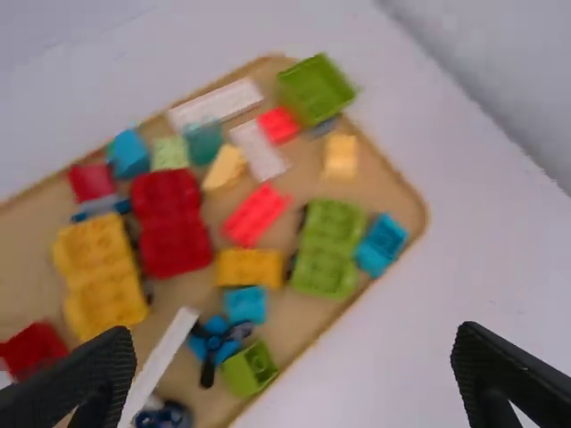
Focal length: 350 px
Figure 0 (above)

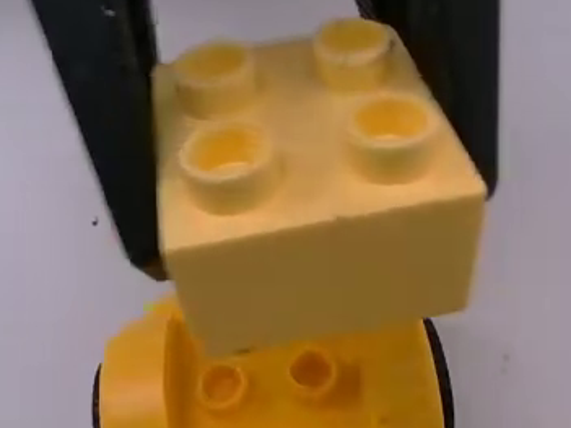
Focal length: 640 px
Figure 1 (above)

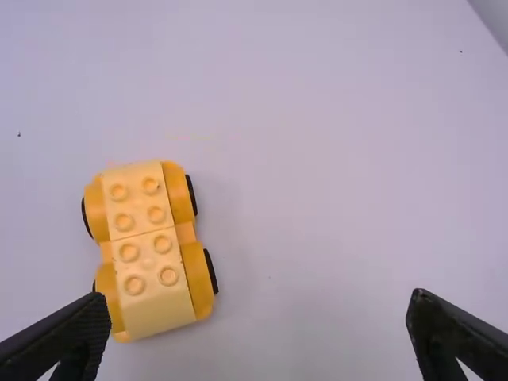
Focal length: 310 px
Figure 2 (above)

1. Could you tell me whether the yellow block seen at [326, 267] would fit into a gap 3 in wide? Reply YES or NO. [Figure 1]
YES.
